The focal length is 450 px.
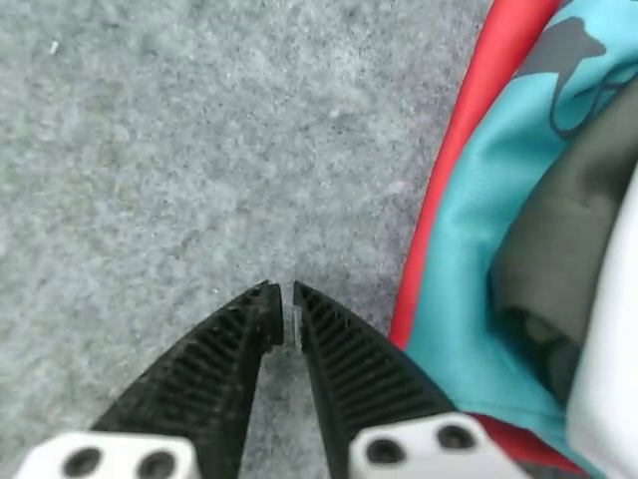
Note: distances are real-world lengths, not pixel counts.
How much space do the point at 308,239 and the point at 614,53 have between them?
0.098 meters

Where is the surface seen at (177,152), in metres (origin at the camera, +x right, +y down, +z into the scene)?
(-0.039, -0.023, 0.130)

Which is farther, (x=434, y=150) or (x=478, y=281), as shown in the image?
(x=434, y=150)

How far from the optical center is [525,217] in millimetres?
114

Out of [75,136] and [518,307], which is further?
[75,136]

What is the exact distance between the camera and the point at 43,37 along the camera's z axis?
0.407 ft

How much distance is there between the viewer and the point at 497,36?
5.39 inches

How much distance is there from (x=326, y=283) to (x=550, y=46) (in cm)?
9.2

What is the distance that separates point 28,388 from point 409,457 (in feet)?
0.343

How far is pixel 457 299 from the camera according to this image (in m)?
0.111

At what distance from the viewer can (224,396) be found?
88 mm

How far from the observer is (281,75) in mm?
136

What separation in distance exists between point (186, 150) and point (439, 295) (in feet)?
0.263

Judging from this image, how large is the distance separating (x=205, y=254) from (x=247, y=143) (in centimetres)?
3.5

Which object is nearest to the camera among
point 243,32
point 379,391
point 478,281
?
point 379,391

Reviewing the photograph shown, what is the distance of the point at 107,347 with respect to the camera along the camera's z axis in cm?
12.6

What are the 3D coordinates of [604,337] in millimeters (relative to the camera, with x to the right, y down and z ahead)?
(56, 20, 87)

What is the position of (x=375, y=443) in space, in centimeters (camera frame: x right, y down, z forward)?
(1.0, 3.5, 7.4)

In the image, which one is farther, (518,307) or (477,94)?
(477,94)

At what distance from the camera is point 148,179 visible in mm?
128

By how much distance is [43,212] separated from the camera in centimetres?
12.3

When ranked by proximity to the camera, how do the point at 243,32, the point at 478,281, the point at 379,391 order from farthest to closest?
the point at 243,32, the point at 478,281, the point at 379,391

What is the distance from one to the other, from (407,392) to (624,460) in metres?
0.039
